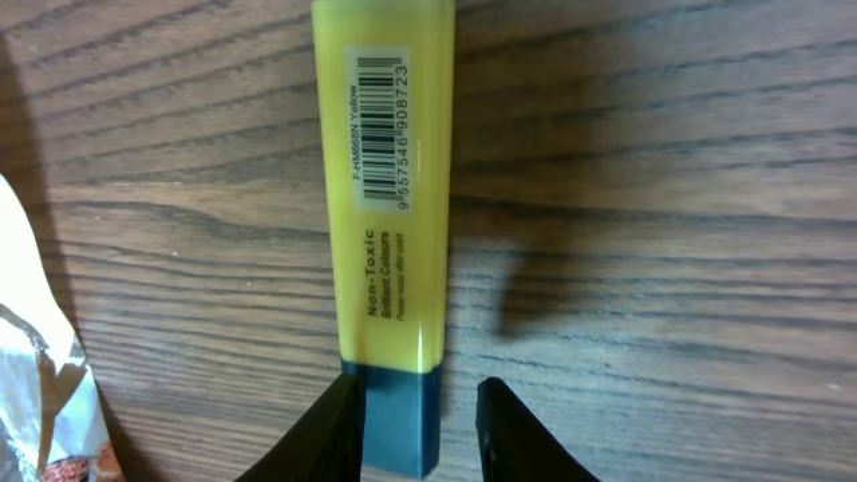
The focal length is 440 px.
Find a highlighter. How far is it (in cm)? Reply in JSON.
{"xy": [382, 38], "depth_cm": 7.4}
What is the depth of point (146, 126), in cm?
10.7
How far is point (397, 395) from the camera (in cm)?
9.8
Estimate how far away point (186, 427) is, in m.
0.151
